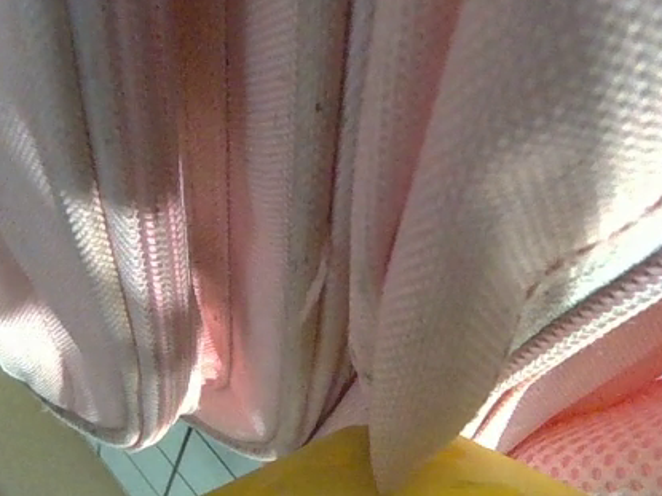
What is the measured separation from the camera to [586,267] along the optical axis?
0.220 feet

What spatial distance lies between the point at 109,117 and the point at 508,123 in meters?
0.053

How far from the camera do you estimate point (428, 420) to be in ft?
0.250

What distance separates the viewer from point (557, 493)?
0.224 feet

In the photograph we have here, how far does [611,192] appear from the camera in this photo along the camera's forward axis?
0.060 meters

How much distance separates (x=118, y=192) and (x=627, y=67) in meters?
0.068

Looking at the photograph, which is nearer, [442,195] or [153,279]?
[442,195]

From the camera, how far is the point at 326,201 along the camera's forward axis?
0.088 metres

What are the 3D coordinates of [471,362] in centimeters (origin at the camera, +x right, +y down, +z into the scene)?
(1.6, 1.3, 7.3)

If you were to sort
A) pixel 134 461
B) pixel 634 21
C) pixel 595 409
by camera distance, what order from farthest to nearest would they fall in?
pixel 134 461
pixel 595 409
pixel 634 21

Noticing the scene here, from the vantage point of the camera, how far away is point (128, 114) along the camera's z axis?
0.084 metres

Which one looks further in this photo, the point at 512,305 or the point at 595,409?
the point at 595,409

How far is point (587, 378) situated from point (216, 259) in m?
0.063

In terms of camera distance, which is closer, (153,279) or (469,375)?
(469,375)

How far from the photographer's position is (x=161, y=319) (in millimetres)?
109

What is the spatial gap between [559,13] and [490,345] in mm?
37

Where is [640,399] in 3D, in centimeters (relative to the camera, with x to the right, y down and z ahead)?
(4.6, 2.2, 9.1)

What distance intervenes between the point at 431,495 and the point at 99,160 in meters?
0.061

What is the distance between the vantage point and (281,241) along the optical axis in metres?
0.093

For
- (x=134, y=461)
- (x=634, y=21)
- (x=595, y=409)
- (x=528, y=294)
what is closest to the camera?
(x=634, y=21)

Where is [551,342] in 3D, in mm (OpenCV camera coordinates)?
(27, 12, 76)

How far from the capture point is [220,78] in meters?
0.088
